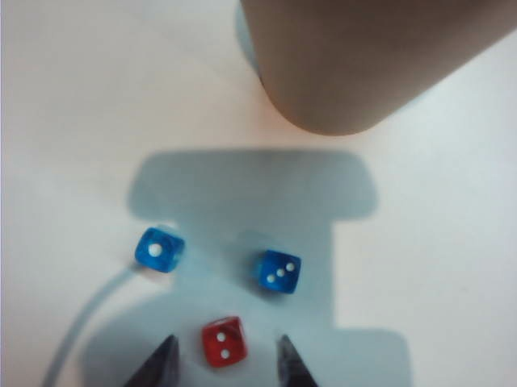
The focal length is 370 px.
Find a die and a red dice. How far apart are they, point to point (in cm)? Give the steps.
Die: pixel (158, 250), depth ≈ 11.4 cm
Red dice: pixel (221, 334), depth ≈ 11.8 cm
Difference across the image ≈ 3.4 cm
Depth difference = 11.8 - 11.4 = 0.4 cm
Total distance = sqrt(difference across the image^2 + depth difference^2) = sqrt(3.4^2 + 0.4^2) = 3.4 cm
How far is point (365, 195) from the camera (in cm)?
12.8
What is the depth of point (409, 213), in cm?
12.8
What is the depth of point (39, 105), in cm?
13.3
